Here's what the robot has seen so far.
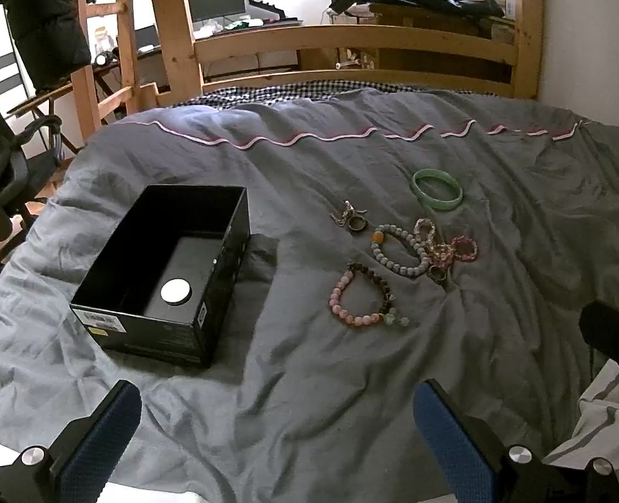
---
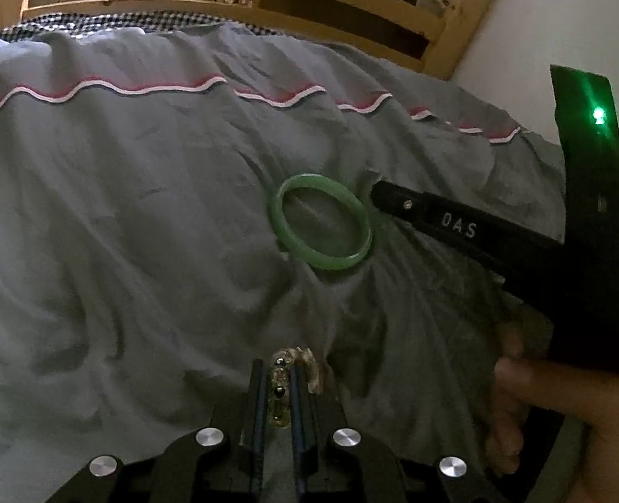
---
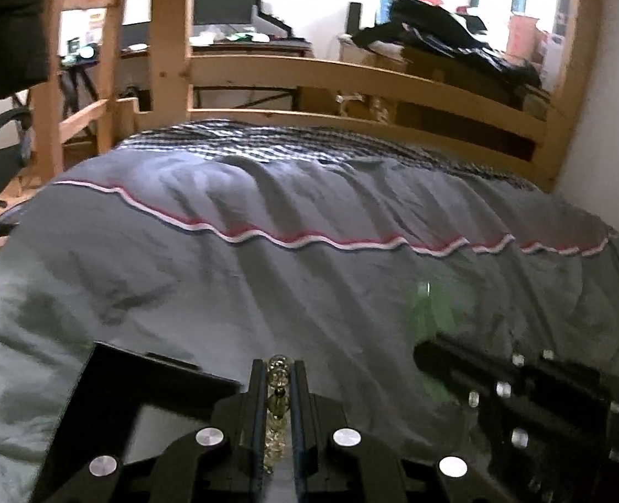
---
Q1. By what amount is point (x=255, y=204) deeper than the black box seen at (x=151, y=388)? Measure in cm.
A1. roughly 22.9 cm

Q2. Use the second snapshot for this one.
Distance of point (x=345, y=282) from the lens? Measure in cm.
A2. roughly 20.5 cm

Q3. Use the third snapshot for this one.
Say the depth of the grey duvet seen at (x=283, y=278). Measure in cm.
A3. roughly 35.0 cm

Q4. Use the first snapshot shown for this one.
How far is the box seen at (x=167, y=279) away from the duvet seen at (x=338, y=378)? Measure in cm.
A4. roughly 20.2 cm

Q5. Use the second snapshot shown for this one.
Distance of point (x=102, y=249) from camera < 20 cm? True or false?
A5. true

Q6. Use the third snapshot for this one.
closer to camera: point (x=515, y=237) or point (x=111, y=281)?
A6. point (x=111, y=281)

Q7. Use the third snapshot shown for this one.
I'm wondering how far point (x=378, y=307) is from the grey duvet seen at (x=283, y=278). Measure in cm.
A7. roughly 10.4 cm

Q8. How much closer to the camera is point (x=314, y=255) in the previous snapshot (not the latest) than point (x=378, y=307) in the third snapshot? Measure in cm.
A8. 14.3 cm

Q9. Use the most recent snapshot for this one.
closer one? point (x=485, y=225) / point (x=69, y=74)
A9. point (x=485, y=225)

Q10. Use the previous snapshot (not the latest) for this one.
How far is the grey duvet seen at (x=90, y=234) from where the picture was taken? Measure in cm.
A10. roughly 14.7 cm

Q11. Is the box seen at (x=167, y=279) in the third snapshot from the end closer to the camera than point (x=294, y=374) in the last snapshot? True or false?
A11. false

